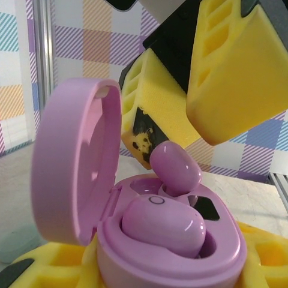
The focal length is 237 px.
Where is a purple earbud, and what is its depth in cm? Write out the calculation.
Pixel: (174, 165)
Opposite edges: (160, 143), (190, 191)
Size in the image = sqrt((190 - 160)^2 + (191 - 143)^2) = 57 px
Actual size: about 2.0 cm
Depth = focal length * actual size / size in the image = 237 * 2.0 / 57 = 8.3 cm
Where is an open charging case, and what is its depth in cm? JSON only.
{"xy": [171, 255], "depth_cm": 5.1}
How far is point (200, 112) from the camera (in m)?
0.070
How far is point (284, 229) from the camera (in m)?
0.462
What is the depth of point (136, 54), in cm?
68.5
